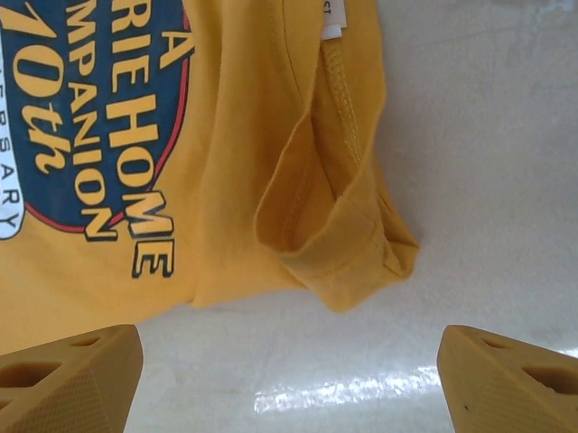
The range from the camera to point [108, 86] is 6.7 inches.
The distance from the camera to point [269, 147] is 5.5 inches.
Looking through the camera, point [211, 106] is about 5.8 inches away.
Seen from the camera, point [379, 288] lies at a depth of 5.3 inches.
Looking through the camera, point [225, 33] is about 5.4 inches away.
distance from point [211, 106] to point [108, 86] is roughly 2.4 inches
